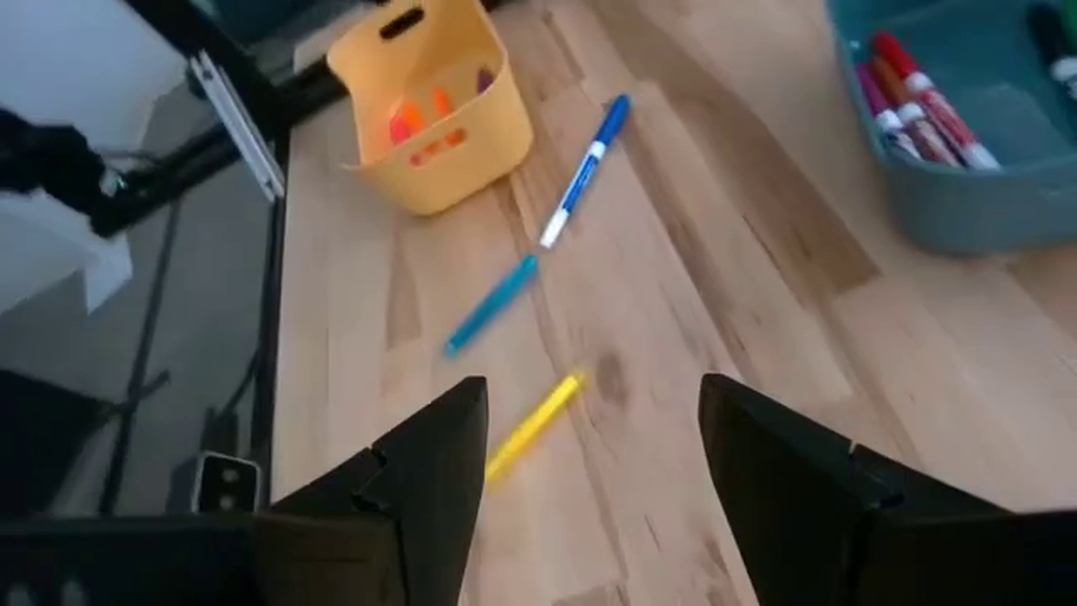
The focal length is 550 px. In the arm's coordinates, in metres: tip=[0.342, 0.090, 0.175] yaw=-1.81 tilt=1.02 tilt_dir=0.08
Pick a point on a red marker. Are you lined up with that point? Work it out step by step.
Red marker: at (939, 110)
Going straight down, the gripper lands at: (753, 543)
Gap right in the picture ≈ 0.142 m
Gap up in the picture ≈ 0.210 m
Picture right, in the arm's axes = (cos(yaw), sin(yaw)) = (cos(-1.81), sin(-1.81)) = (-0.237, -0.972)
Picture up, in the arm's axes = (-sin(yaw), cos(yaw)) = (0.972, -0.237)
Move = gap right * picture right + gap up * picture up = 0.142 * (-0.237, -0.972) + 0.210 * (0.972, -0.237) = (0.170, -0.188) m
Goal = tip + move = (0.342, 0.090) + (0.170, -0.188) = (0.512, -0.098) m
Length of the move = sqrt(0.170^2 + (-0.188)^2) = 0.253 m
Lined up (within 0.02 m)? 0.253 >= 0.02, so no
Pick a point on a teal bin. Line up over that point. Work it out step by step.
Teal bin: at (966, 212)
Going straight down, the gripper lands at: (753, 543)
Gap right in the picture ≈ 0.119 m
Gap up in the picture ≈ 0.116 m
Picture right, in the arm's axes = (cos(yaw), sin(yaw)) = (cos(-1.81), sin(-1.81)) = (-0.237, -0.972)
Picture up, in the arm's axes = (-sin(yaw), cos(yaw)) = (0.972, -0.237)
Move = gap right * picture right + gap up * picture up = 0.119 * (-0.237, -0.972) + 0.116 * (0.972, -0.237) = (0.085, -0.143) m
Goal = tip + move = (0.342, 0.090) + (0.085, -0.143) = (0.427, -0.053) m
Length of the move = sqrt(0.085^2 + (-0.143)^2) = 0.166 m
Lined up to begin with (within 0.02 m)? 0.166 >= 0.02, so no
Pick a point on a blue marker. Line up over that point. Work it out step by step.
Blue marker: at (618, 111)
Going straight down, the gripper lands at: (753, 543)
Gap right in the picture ≈ -0.037 m
Gap up in the picture ≈ 0.298 m
Picture right, in the arm's axes = (cos(yaw), sin(yaw)) = (cos(-1.81), sin(-1.81)) = (-0.237, -0.972)
Picture up, in the arm's axes = (-sin(yaw), cos(yaw)) = (0.972, -0.237)
Move = gap right * picture right + gap up * picture up = -0.037 * (-0.237, -0.972) + 0.298 * (0.972, -0.237) = (0.298, -0.035) m
Goal = tip + move = (0.342, 0.090) + (0.298, -0.035) = (0.640, 0.055) m
Length of the move = sqrt(0.298^2 + (-0.035)^2) = 0.300 m
Lined up to begin with (within 0.02 m)? 0.300 >= 0.02, so no
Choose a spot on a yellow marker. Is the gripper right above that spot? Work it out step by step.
Yellow marker: at (541, 418)
Going straight down, the gripper lands at: (753, 543)
Gap right in the picture ≈ -0.101 m
Gap up in the picture ≈ 0.072 m
Picture right, in the arm's axes = (cos(yaw), sin(yaw)) = (cos(-1.81), sin(-1.81)) = (-0.237, -0.972)
Picture up, in the arm's axes = (-sin(yaw), cos(yaw)) = (0.972, -0.237)
Move = gap right * picture right + gap up * picture up = -0.101 * (-0.237, -0.972) + 0.072 * (0.972, -0.237) = (0.094, 0.081) m
Goal = tip + move = (0.342, 0.090) + (0.094, 0.081) = (0.436, 0.171) m
Length of the move = sqrt(0.094^2 + 0.081^2) = 0.124 m
Lined up (within 0.02 m)? 0.124 >= 0.02, so no
